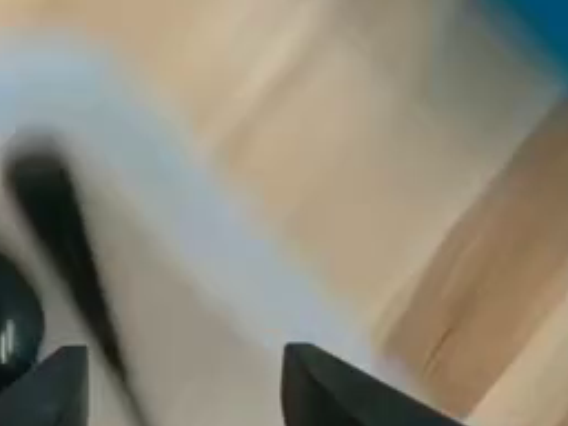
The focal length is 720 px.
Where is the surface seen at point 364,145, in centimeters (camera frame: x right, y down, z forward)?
(2.2, -1.9, 22.0)

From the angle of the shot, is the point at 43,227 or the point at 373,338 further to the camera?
the point at 373,338

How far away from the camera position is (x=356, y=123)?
21.9 cm

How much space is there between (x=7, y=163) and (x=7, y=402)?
4.68 inches

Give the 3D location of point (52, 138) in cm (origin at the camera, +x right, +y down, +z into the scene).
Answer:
(-6.2, -2.0, 18.7)

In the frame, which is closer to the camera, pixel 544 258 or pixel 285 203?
pixel 285 203

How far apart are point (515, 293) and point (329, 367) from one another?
15.4cm

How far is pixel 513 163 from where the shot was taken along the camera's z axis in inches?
9.36

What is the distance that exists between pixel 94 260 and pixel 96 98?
4.4 centimetres

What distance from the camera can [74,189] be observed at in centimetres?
18.9

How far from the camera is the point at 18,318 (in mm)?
170

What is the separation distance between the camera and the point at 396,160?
22.4cm

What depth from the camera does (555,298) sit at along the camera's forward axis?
0.24 metres

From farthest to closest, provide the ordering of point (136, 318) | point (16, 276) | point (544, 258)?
point (544, 258), point (136, 318), point (16, 276)

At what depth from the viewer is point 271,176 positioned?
21.0 cm

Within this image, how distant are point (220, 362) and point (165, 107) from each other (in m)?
0.07

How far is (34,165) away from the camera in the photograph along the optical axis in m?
0.18

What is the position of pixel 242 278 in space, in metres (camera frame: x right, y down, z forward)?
(-0.012, 0.019, 0.207)

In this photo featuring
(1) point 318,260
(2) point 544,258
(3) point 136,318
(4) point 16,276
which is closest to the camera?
(4) point 16,276

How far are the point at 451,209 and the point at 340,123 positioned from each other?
44 mm

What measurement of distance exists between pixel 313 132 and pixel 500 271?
0.241ft

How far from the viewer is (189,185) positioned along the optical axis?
0.659 feet

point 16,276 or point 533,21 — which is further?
point 533,21
